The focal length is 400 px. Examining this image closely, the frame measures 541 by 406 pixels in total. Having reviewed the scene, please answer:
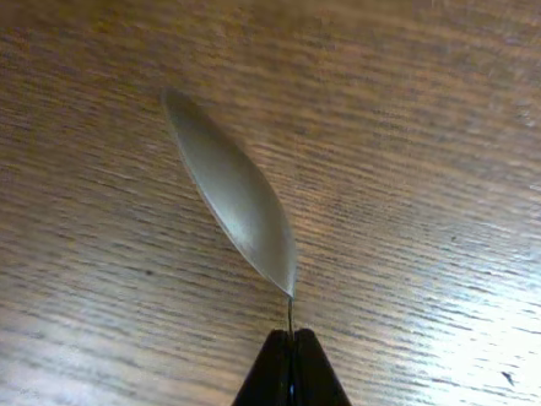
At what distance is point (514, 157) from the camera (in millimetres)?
85

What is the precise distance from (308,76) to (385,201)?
3.3 centimetres

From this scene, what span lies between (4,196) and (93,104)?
0.032m

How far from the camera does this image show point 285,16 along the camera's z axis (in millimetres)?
80

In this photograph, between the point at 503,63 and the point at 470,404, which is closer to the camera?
the point at 503,63

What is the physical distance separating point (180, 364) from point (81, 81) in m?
0.074

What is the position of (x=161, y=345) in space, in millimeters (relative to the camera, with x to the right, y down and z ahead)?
(-29, 38, 106)

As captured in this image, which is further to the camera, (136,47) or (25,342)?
(25,342)

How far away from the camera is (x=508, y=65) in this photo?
0.259 ft

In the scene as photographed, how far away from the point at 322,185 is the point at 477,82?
3.9cm

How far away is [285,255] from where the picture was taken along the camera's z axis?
0.312 feet

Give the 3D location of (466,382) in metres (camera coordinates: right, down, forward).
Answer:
(0.054, 0.049, 0.105)

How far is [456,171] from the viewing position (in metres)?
0.086

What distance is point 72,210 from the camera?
95 millimetres

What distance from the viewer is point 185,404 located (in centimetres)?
11.2

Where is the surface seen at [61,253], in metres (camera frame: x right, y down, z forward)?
(-0.050, 0.012, 0.099)

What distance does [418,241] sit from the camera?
3.64 inches

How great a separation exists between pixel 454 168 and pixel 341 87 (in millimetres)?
31

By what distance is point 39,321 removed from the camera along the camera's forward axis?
0.347 ft

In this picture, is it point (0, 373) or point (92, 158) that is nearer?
point (92, 158)
